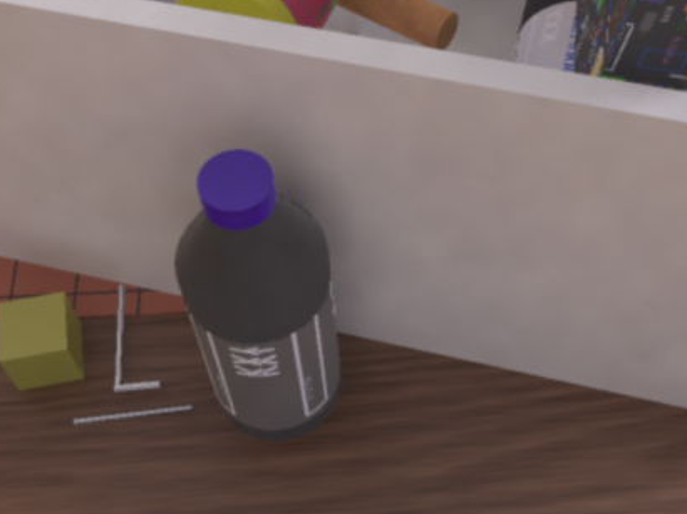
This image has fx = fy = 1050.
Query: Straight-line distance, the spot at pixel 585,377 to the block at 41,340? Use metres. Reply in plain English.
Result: The distance is about 0.284 meters.
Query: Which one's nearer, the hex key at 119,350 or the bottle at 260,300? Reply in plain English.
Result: Should be the bottle.
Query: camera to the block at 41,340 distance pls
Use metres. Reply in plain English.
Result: Approximately 0.545 meters.
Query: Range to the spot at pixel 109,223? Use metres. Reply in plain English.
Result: Around 0.545 meters.
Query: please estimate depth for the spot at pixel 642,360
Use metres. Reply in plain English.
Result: Estimated at 0.519 meters.
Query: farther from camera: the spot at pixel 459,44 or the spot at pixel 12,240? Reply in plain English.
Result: I'd go with the spot at pixel 459,44.
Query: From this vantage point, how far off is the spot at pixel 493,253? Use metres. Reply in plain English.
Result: Depth: 0.474 meters.
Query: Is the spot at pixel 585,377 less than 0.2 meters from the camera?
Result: Nope
